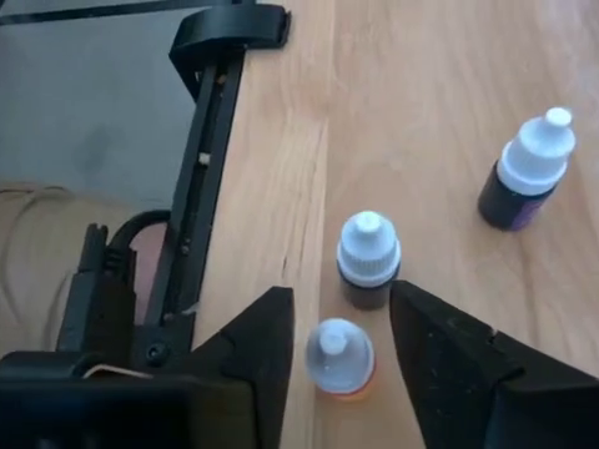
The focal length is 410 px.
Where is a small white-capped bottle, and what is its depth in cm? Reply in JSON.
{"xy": [340, 351], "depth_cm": 9.2}
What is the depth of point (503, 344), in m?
0.07
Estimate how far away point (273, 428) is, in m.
0.08
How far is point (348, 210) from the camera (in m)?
0.15
